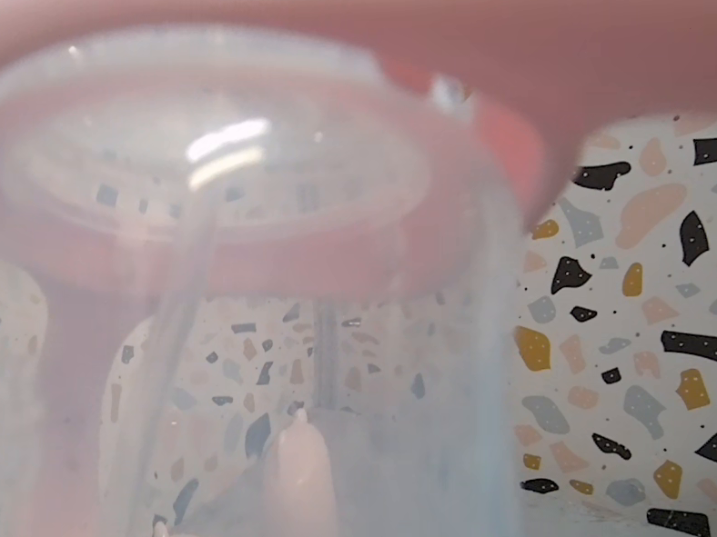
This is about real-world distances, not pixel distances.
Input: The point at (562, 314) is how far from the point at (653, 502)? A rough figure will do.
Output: 23 cm
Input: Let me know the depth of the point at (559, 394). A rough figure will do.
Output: 85 cm
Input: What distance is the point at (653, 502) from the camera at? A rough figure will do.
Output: 81 cm
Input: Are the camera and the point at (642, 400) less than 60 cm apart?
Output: No
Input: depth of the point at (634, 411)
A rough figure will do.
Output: 81 cm
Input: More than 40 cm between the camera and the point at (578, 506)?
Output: Yes
